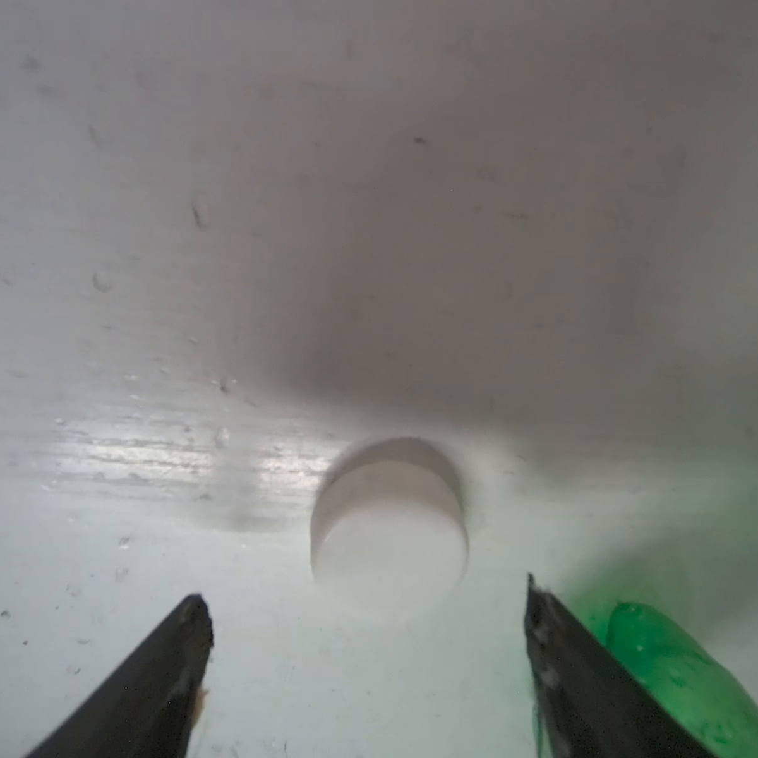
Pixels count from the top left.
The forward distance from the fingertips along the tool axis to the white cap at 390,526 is 1.6 centimeters.
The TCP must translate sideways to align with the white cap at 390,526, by 0.4 centimeters to the right.
